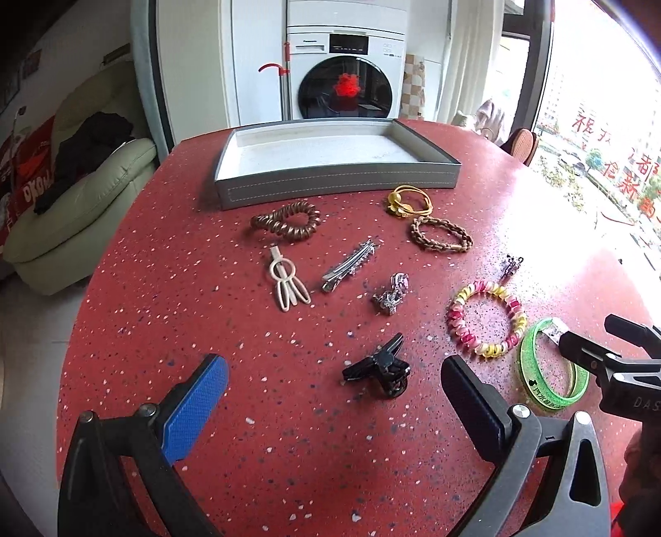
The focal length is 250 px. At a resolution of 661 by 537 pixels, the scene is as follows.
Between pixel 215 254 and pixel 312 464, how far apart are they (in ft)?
0.593

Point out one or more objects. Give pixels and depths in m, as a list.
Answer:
- grey tray (331, 165): 0.239 m

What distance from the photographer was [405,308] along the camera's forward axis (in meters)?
0.175

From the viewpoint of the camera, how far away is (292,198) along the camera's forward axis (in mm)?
262

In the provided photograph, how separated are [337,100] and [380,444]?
1.394 metres

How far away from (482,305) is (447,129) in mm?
551

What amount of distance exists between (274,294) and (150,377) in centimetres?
11.1

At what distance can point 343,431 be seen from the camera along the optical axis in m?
0.122

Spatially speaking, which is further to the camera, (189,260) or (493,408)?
(189,260)

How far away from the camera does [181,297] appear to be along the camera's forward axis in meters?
0.177

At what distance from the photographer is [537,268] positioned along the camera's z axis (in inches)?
8.16

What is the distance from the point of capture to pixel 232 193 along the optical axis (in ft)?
0.775

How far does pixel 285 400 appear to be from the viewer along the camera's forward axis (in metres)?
0.133

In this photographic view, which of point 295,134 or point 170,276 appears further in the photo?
point 295,134

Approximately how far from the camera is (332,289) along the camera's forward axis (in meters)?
0.181

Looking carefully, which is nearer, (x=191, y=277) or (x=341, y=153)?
(x=191, y=277)

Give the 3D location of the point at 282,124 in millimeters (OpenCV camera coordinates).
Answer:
(-85, -266, 366)

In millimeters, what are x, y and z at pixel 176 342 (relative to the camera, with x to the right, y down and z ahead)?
(-111, 42, 152)
